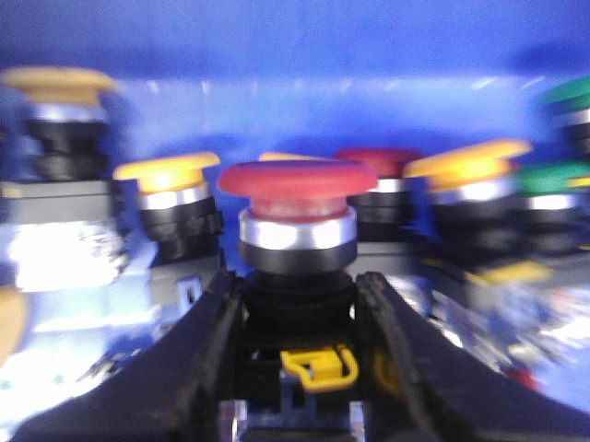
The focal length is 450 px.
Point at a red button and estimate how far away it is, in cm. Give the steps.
Location: (293, 191)
Edges: (227, 191), (364, 191)
Apparent size = 364 - 227 = 137 px
True size ≈ 3.3 cm
Depth = focal length × true size / apparent size = 450 × 3.3 / 137 = 10.8 cm
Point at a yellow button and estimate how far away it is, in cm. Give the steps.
Location: (172, 174)
Edges: (165, 158), (170, 191)
Apparent size = √((170 - 165)² + (191 - 158)²) = 33 px
True size ≈ 1.2 cm
Depth = focal length × true size / apparent size = 450 × 1.2 / 33 = 16.4 cm
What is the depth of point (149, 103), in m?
0.20
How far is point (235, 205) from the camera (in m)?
0.21
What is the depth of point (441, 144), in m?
0.22
